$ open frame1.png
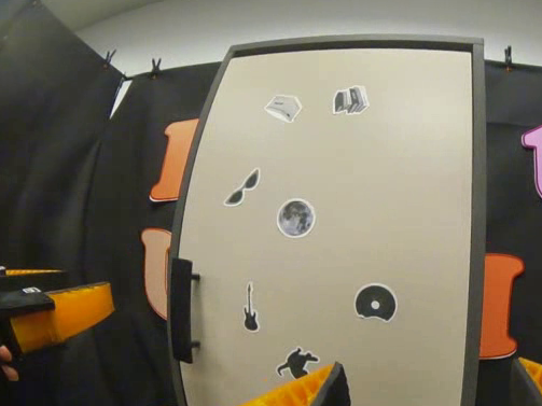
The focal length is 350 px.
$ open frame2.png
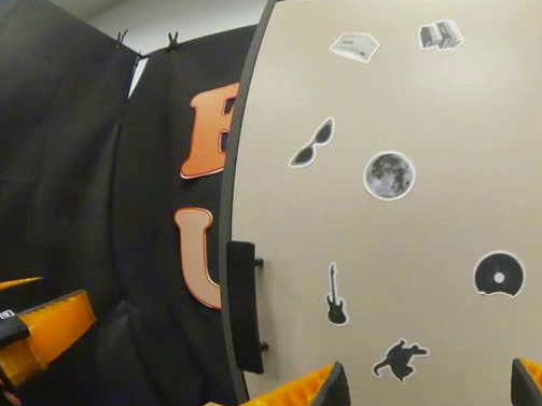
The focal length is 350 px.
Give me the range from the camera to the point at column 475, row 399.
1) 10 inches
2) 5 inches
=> 1)
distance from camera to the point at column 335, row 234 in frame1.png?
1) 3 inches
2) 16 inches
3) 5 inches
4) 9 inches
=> 2)
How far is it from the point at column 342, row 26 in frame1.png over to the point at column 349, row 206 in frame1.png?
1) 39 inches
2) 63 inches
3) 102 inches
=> 2)
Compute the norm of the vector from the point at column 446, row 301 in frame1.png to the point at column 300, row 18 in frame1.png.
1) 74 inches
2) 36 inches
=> 1)
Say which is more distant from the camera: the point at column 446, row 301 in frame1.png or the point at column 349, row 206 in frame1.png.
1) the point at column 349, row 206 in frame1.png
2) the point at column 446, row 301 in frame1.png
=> 1)
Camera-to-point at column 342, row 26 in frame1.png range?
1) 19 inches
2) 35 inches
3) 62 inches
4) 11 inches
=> 3)
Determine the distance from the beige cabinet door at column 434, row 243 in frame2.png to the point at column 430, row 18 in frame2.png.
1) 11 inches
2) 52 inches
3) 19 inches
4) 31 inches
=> 1)
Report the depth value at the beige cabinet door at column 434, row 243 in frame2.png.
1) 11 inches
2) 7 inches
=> 1)
